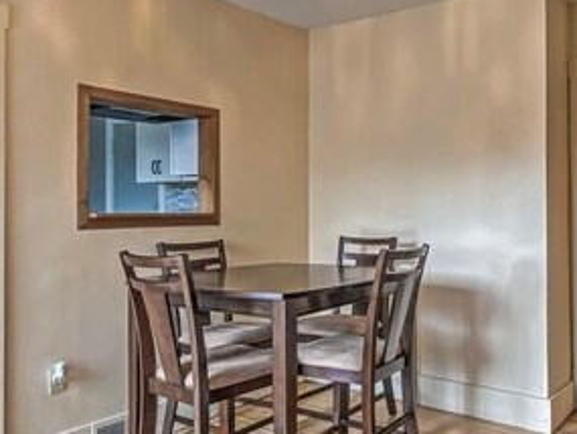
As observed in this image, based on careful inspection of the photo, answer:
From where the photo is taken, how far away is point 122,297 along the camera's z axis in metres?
3.21

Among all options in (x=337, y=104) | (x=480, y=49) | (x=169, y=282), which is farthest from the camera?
(x=337, y=104)

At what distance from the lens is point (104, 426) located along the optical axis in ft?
10.1

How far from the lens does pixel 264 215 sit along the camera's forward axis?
3955 millimetres

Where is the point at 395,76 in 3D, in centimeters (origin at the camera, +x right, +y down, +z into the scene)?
(69, -88, 375)

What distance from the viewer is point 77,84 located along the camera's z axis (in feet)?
10.1

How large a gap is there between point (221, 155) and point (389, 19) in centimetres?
134

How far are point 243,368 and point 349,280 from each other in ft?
1.79

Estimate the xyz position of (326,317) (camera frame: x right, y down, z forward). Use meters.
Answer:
(0.21, 0.52, 3.10)

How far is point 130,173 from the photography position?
208 inches

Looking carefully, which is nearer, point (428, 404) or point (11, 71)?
point (11, 71)

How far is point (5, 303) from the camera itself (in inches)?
110

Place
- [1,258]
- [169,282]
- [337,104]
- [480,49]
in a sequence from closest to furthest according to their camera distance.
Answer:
[169,282] → [1,258] → [480,49] → [337,104]

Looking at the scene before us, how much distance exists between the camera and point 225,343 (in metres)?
2.81

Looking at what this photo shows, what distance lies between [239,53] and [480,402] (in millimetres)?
2512

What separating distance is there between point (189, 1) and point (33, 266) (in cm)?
163

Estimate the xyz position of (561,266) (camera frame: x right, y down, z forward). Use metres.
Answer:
(1.54, 0.28, 3.18)

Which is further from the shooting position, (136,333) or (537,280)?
(537,280)

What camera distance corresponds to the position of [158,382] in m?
2.43

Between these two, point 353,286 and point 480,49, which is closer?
point 353,286

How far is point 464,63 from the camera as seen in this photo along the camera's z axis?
11.2ft

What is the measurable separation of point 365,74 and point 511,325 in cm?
184

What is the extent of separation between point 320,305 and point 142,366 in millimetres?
746
